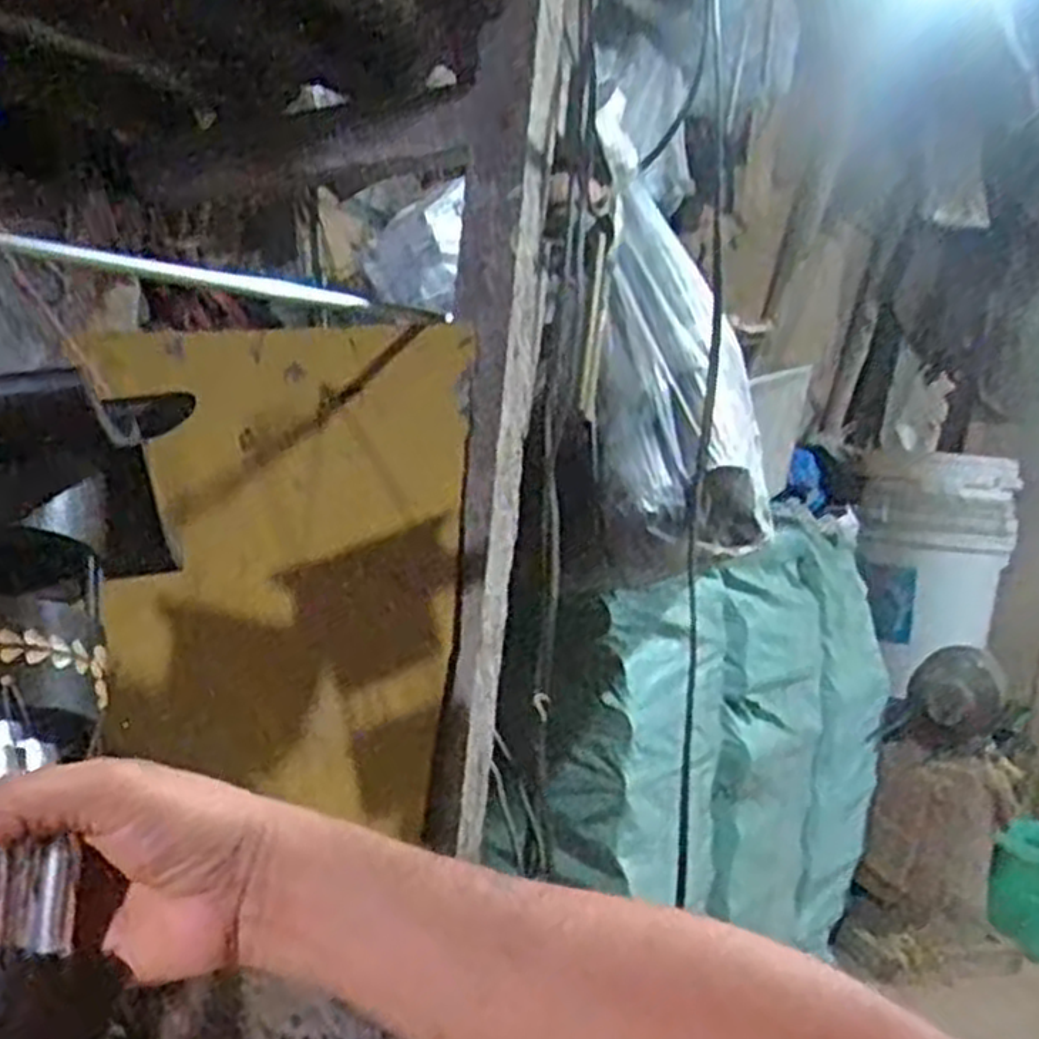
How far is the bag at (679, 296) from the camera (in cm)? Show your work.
Edges: (618, 91), (676, 538)
Actual size ~ 34.6 cm
Size in the image = sqrt((676 - 618)**2 + (538 - 91)**2) = 451 px
Focal length ~ 1030 px
Depth = focal length * actual size / size in the image = 1030 * 34.6 / 451 = 79.0 cm
